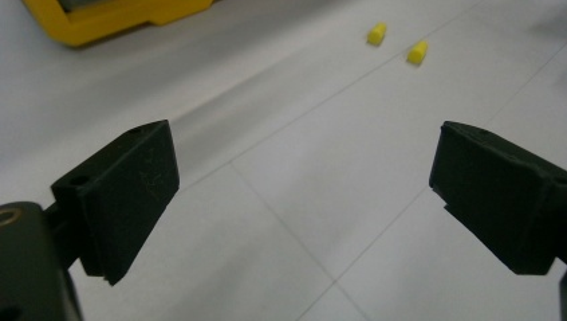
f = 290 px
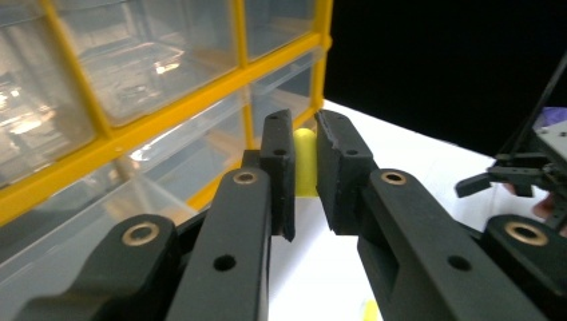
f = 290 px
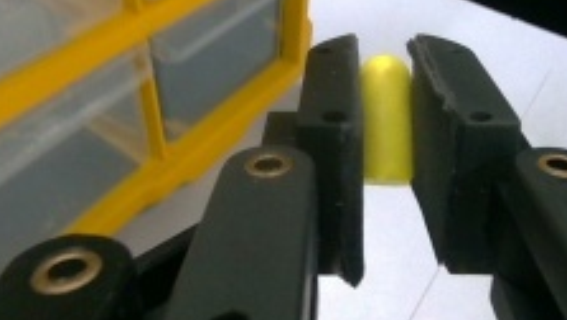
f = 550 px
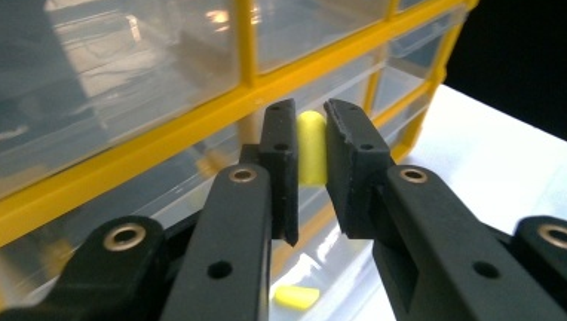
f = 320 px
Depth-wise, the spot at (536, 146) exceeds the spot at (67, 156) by 341 millimetres.
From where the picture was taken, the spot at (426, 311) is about 57 millimetres away.
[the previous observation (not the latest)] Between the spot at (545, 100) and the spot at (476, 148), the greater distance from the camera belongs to the spot at (545, 100).
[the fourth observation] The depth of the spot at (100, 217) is 140 millimetres.
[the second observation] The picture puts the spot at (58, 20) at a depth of 138 millimetres.
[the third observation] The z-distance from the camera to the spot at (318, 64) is 101 millimetres.
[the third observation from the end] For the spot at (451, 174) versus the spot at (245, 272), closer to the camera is the spot at (245, 272).
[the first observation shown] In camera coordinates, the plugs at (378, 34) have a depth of 255 millimetres.
